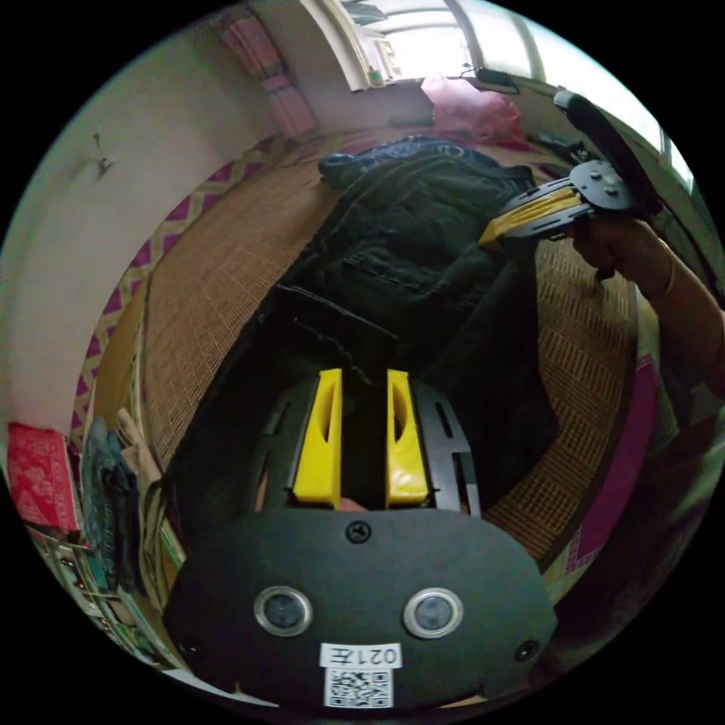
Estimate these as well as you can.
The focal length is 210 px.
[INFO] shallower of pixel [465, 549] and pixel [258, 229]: pixel [465, 549]
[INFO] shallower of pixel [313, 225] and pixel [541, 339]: pixel [541, 339]
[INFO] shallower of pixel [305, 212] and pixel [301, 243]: pixel [301, 243]
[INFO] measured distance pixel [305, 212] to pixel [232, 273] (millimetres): 194
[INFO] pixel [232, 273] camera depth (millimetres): 352
